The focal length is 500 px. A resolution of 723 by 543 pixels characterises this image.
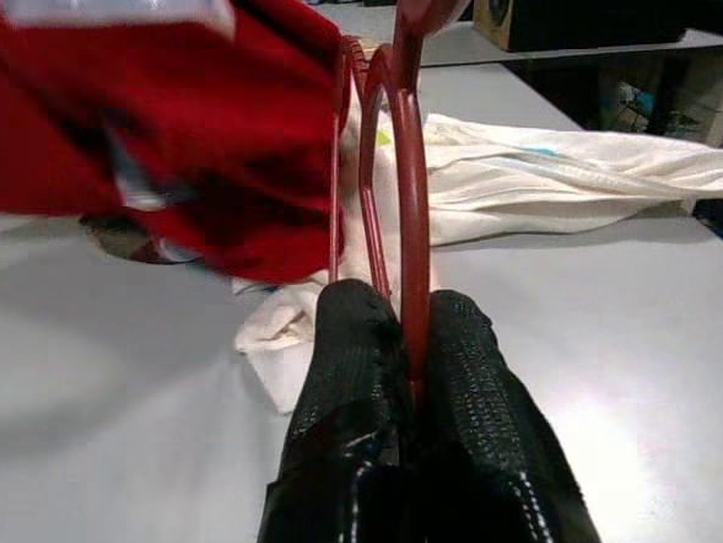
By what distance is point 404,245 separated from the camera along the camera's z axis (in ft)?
0.265

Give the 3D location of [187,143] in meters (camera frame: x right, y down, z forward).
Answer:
(-0.083, -0.061, 0.237)

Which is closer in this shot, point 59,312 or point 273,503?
point 273,503

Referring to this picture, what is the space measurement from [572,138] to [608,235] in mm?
104

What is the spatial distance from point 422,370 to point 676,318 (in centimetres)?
25.5

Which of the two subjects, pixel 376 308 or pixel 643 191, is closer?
pixel 376 308

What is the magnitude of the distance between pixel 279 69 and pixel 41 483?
212mm

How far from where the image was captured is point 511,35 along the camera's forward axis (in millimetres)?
731

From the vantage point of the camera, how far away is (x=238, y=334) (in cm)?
26.0

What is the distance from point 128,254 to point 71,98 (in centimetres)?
13.6

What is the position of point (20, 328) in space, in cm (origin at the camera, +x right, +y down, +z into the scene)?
(-20.2, 3.4, 29.6)

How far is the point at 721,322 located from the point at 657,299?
0.032m

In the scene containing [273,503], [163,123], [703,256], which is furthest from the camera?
[703,256]

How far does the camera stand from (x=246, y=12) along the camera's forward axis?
23.6 centimetres

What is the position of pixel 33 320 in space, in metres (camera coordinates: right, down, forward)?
(-0.198, 0.029, 0.301)

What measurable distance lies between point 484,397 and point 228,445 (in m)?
0.178

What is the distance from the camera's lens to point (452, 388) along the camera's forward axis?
67 millimetres

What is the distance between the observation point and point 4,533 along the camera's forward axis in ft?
0.626

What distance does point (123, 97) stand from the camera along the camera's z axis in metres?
0.228

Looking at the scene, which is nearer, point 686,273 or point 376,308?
point 376,308

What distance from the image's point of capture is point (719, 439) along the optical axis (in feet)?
0.693

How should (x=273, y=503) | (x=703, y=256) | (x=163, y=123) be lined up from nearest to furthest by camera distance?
(x=273, y=503) → (x=163, y=123) → (x=703, y=256)

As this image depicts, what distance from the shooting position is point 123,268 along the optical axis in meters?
0.339
